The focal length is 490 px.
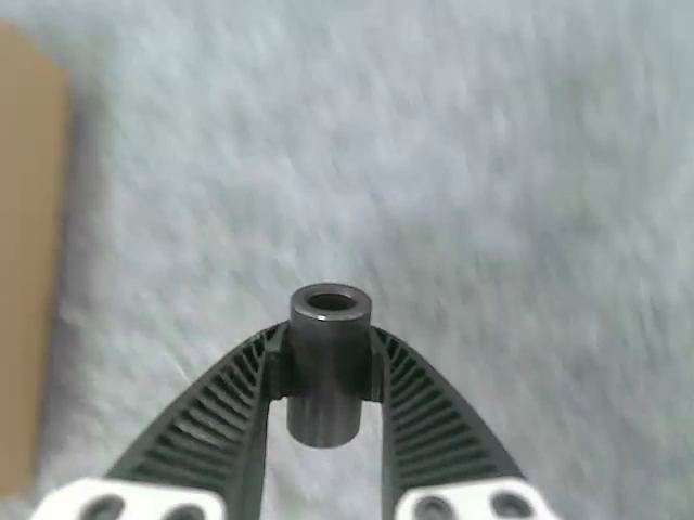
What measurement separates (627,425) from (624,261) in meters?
0.06

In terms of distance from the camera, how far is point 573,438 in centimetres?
16.0

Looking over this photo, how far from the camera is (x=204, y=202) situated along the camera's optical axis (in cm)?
18.9

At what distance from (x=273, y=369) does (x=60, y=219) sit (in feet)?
0.43

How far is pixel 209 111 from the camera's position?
19.8cm

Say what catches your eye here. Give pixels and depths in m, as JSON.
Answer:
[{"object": "dark grey sleeve", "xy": [326, 395], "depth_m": 0.114}]

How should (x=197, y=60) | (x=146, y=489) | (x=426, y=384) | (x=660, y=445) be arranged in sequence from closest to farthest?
(x=146, y=489), (x=426, y=384), (x=660, y=445), (x=197, y=60)

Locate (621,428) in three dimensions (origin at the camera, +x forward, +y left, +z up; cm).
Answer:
(15.9, -8.6, -5.5)

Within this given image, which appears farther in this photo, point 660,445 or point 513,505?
point 660,445

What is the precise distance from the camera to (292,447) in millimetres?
167

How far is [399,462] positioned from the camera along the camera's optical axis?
0.09m

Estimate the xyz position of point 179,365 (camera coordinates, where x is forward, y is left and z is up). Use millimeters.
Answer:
(175, 64, -38)

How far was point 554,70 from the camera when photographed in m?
0.19

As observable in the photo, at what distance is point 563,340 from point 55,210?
19.1cm

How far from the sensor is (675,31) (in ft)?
0.62

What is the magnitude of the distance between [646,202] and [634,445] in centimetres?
8.4

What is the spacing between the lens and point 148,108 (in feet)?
0.66

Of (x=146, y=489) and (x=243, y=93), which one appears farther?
(x=243, y=93)
